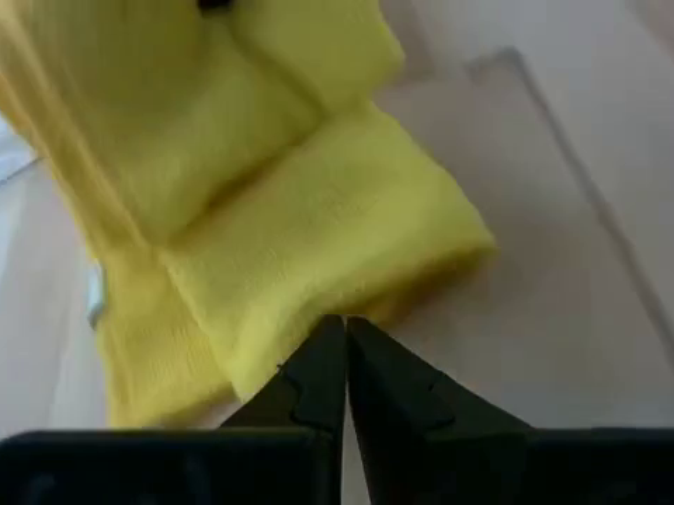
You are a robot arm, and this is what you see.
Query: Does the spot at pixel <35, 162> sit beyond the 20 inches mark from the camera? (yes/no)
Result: No
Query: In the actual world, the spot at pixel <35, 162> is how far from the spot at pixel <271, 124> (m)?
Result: About 0.170 meters apart.
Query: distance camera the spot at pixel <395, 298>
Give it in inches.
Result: It's roughly 4.3 inches from the lens.
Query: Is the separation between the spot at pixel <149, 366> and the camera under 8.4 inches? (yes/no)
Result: Yes
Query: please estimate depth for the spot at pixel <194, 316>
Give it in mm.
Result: Roughly 120 millimeters.
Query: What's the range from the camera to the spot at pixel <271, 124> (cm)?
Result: Around 12.4 centimeters.
